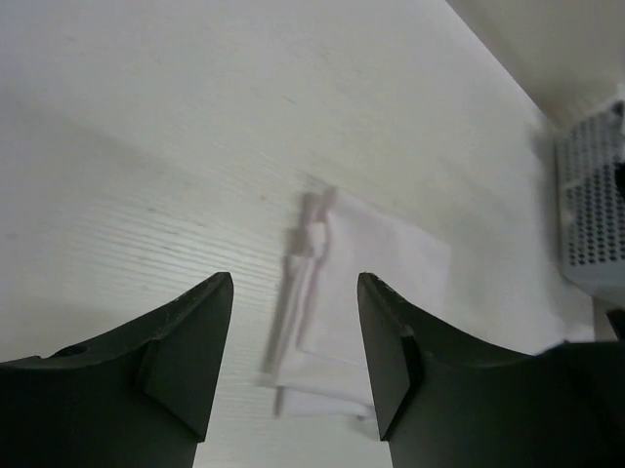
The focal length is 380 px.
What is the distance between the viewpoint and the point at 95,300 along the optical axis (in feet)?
0.651

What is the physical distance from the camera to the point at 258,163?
27.4 centimetres

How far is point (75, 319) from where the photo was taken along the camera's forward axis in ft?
0.629

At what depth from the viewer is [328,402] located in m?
0.285

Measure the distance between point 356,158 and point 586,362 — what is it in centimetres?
31.8

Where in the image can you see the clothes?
(381, 273)

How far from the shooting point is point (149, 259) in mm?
218

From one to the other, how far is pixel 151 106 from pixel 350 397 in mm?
251

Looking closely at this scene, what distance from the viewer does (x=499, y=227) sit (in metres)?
0.494

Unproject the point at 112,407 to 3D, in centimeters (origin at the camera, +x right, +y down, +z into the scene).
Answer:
(-3.1, 2.7, 6.1)

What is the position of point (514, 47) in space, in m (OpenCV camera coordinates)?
(0.320, -0.295, 0.578)

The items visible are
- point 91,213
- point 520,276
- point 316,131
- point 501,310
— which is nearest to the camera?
point 91,213

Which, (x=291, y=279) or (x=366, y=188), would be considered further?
(x=366, y=188)

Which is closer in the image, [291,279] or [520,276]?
[291,279]

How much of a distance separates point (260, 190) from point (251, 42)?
0.375 ft

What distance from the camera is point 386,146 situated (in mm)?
368

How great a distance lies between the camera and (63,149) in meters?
0.199

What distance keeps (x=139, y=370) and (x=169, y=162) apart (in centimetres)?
18.6
